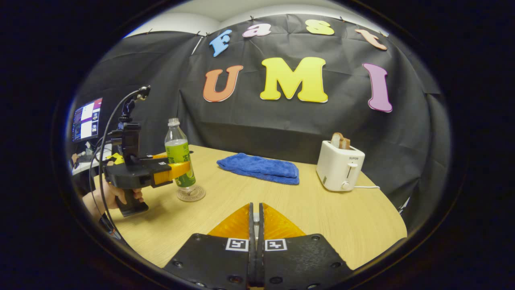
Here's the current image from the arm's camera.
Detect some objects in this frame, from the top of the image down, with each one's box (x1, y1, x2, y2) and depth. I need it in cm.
colorful letter: [260, 57, 328, 103]; 51.1 cm
colorful letter: [203, 65, 243, 102]; 76.8 cm
white toaster: [316, 141, 365, 191]; 35.7 cm
blue towel: [217, 153, 299, 184]; 48.2 cm
round coaster: [177, 186, 205, 202]; 33.6 cm

